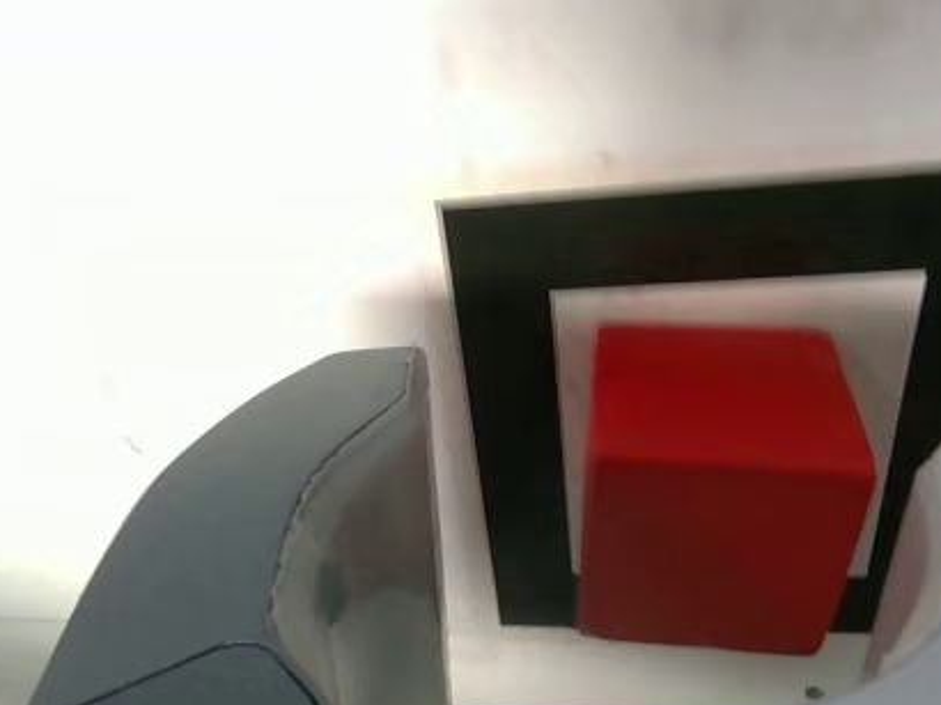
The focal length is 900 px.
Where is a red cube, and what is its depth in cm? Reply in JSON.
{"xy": [733, 471], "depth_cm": 12.9}
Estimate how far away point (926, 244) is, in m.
0.143
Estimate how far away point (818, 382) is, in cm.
14.3
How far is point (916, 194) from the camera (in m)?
0.138
